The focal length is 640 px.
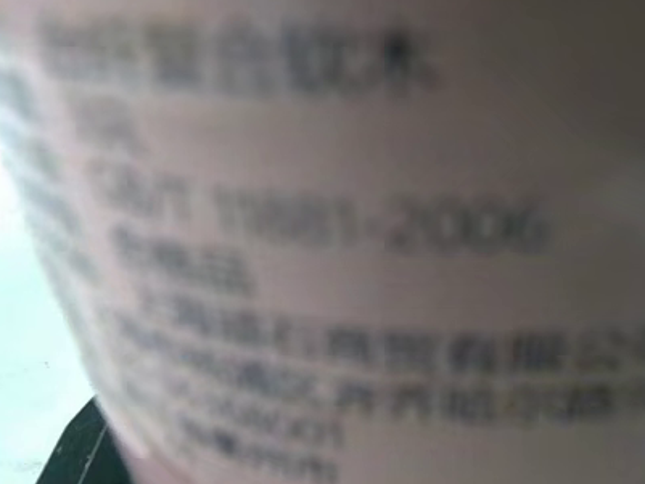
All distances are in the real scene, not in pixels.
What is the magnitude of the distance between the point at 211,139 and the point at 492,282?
1.12 inches

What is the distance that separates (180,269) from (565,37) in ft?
0.145

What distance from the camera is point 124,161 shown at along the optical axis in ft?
0.218

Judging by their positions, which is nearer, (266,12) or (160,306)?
(266,12)

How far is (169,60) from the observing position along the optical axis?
57 mm

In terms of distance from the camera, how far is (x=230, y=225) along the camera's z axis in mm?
63

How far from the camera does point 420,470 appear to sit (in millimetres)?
62

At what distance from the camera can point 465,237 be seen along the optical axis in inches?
2.10

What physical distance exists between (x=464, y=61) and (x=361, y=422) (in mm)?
37

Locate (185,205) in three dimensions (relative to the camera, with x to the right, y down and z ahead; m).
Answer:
(-0.013, -0.004, 0.064)

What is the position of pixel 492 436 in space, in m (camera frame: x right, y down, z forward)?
(0.016, 0.019, 0.060)

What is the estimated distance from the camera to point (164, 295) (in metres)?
0.072

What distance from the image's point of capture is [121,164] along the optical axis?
0.067 m

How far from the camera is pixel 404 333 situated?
2.33 inches

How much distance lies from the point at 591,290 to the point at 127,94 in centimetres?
4.6

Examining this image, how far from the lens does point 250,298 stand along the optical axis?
65 millimetres

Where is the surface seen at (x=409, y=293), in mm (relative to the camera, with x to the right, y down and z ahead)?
(8, 5, 58)
